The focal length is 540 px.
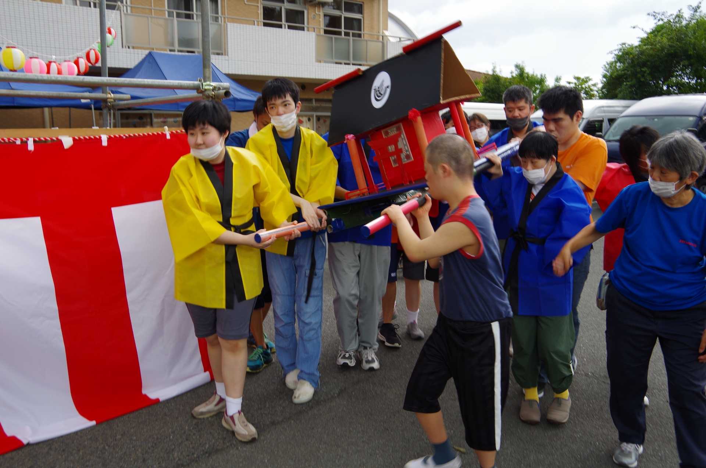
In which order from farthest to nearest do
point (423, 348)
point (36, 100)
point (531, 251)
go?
point (36, 100)
point (531, 251)
point (423, 348)

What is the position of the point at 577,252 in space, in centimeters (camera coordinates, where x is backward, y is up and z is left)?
(-304, -11, -127)

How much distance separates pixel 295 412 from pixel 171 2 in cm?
1726

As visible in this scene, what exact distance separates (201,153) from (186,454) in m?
1.61

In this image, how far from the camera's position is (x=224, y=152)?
2.99 m

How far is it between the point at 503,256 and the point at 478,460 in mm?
1228

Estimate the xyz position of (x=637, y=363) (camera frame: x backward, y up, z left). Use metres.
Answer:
(-2.74, -0.66, -1.46)

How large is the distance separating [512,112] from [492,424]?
7.61 ft

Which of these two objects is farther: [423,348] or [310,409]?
[310,409]

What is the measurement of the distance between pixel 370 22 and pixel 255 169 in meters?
19.9

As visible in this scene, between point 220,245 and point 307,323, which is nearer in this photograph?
point 220,245

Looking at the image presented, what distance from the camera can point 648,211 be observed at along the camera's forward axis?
260 cm

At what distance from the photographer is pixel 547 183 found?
3025mm

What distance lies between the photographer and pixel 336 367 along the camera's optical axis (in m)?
3.96

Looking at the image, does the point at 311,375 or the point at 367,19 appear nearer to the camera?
the point at 311,375

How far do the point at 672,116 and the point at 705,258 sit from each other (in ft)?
37.0

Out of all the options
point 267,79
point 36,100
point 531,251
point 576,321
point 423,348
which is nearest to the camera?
point 423,348

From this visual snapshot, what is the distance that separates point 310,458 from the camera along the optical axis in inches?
113

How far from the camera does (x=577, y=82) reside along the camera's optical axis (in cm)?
2594

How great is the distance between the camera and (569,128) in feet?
11.5

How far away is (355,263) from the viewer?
375 centimetres

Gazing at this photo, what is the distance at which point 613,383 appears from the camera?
2.86m

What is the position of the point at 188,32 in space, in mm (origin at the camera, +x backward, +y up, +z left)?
(-16438, 6185, 5058)
